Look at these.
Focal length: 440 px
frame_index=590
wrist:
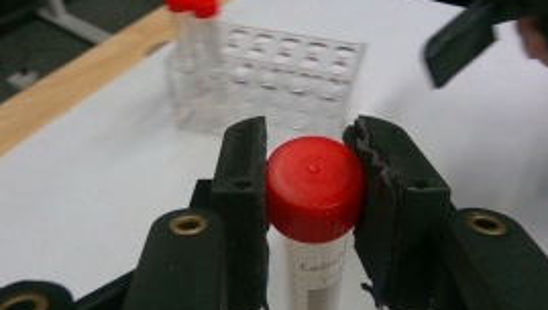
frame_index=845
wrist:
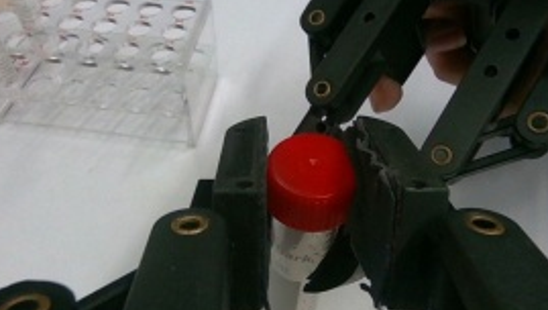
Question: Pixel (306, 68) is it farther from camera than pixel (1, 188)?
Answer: yes

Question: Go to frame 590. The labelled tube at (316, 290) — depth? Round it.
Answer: about 4 in

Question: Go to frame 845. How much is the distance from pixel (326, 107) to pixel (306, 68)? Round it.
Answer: about 10 in

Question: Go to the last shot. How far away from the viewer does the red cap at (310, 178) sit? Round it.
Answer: about 3 in

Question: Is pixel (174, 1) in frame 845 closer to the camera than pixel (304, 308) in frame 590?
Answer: no

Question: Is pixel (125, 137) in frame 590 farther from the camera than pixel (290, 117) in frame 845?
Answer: yes

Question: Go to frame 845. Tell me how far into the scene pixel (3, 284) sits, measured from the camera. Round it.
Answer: about 10 in

